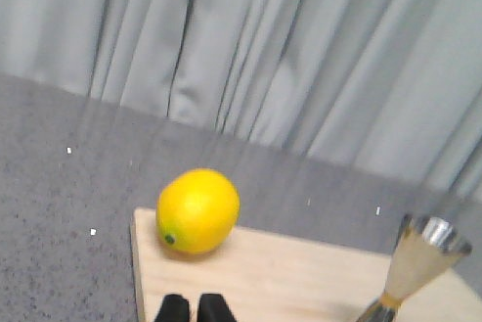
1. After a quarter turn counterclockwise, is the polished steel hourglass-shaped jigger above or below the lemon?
above
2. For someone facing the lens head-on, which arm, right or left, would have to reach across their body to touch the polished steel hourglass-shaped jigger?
right
